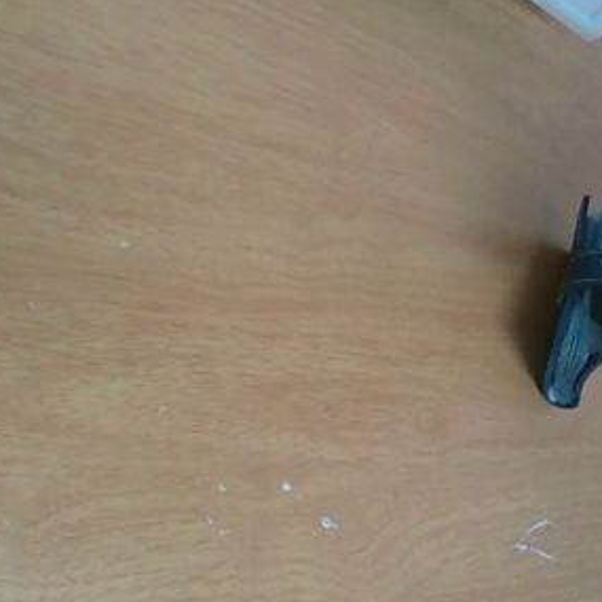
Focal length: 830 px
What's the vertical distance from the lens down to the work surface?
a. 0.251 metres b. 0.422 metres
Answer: a.
